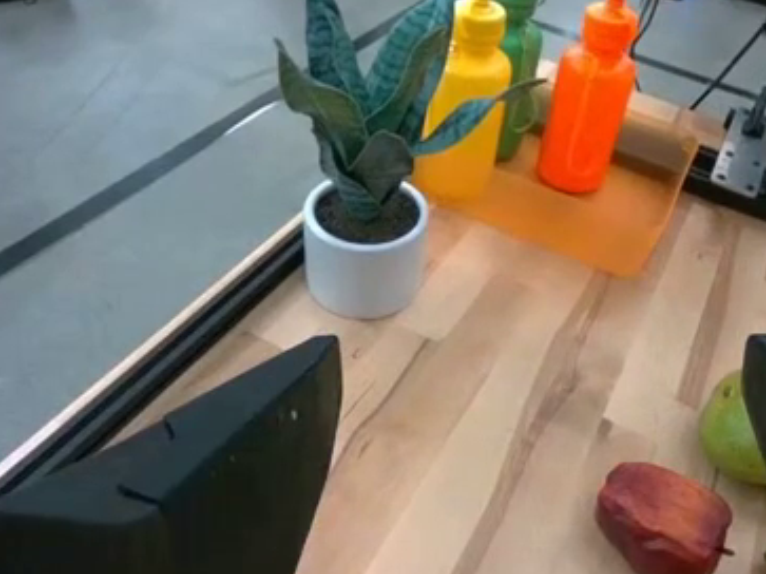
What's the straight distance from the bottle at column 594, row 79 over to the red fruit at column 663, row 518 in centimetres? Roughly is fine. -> A string stretched from the bottle at column 594, row 79 to the red fruit at column 663, row 518 would measure 38 centimeters.
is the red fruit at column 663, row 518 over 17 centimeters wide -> no
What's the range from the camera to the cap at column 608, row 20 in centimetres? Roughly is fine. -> The camera is separated from the cap at column 608, row 20 by 59 centimeters.
